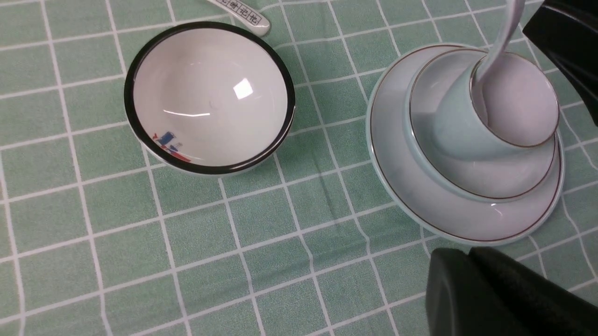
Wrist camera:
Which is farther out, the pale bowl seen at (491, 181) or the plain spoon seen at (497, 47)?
the pale bowl
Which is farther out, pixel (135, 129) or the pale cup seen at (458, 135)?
the pale cup seen at (458, 135)
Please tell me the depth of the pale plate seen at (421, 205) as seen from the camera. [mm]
~337 millimetres
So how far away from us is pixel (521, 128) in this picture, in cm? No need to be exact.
~31 centimetres
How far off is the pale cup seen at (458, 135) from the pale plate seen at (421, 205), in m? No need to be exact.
~0.06 metres
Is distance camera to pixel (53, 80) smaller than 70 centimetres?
yes
